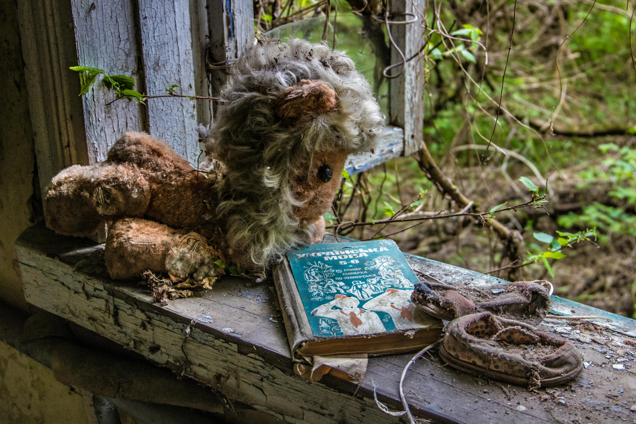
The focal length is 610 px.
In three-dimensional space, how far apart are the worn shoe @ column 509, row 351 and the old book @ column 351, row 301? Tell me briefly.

Looks like 7.0 in.

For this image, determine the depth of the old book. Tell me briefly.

About 27.2 in.

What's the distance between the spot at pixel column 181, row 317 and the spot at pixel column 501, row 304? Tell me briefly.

Somewhere around 14.6 in.

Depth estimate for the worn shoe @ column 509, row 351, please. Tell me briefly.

Somewhere near 24.9 in.

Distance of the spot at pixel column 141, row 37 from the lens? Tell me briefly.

33.0 in from the camera.

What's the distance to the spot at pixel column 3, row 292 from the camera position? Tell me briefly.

40.5 in from the camera.

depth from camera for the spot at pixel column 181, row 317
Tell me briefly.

Estimated at 27.9 in.

